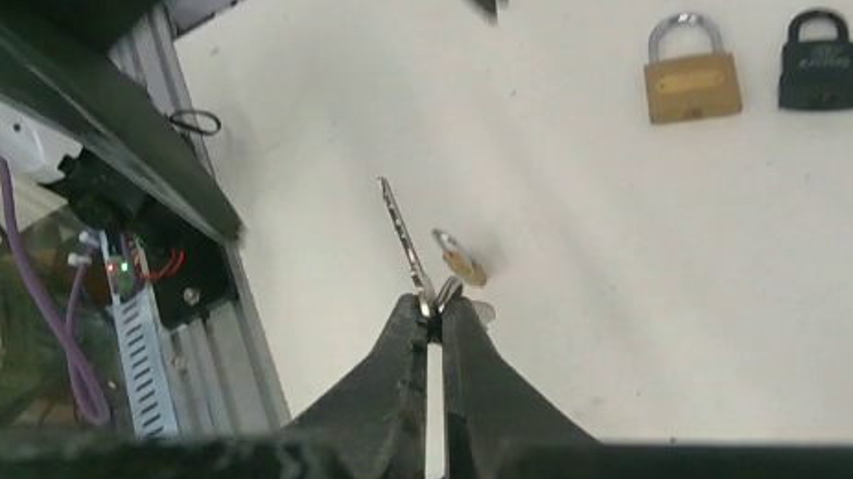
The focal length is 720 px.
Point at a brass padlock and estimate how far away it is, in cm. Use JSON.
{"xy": [689, 89], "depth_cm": 54.0}
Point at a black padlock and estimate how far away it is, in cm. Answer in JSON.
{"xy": [824, 80], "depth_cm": 50.3}
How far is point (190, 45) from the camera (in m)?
0.764
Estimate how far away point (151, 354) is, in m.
0.599
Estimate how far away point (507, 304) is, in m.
0.524
